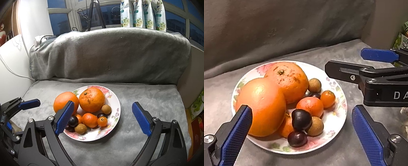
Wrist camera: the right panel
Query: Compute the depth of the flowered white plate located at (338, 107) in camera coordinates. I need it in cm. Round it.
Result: 24 centimetres
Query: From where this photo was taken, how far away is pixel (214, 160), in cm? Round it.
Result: 7 centimetres
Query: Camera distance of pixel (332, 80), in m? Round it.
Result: 0.28 metres
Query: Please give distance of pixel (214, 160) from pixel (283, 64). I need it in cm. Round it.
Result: 19 centimetres
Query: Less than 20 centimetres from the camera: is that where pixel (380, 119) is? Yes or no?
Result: no
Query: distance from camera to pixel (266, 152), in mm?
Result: 199 millimetres
